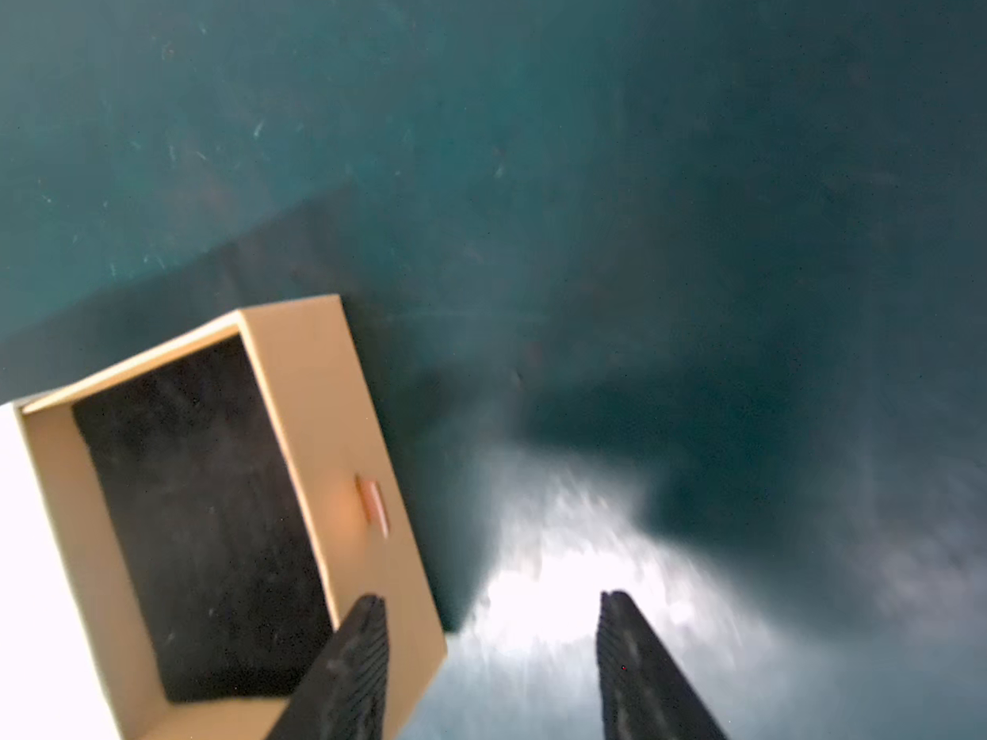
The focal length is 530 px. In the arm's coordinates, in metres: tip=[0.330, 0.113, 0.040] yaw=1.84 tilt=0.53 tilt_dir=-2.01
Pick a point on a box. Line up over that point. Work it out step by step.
Box: at (56, 541)
Where the gripper would land: (532, 540)
Error right in the image ≈ -0.114 m
Error up in the image ≈ -0.006 m
Image right, in the arm's axes = (cos(yaw), sin(yaw)) = (cos(1.84), sin(1.84)) = (-0.266, 0.964)
Image up, in the arm's axes = (-sin(yaw), cos(yaw)) = (-0.964, -0.266)
Move = error right × image right + error up × image up = -0.114 × (-0.266, 0.964) + (-0.006) × (-0.964, -0.266) = (0.036, -0.108) m
Goal = tip + move = (0.330, 0.113) + (0.036, -0.108) = (0.366, 0.005) m
Length of the move = √(0.036² + (-0.108)²) = 0.114 m
Lined up before the move (within 0.02 m)? 0.114 ≥ 0.02, so no
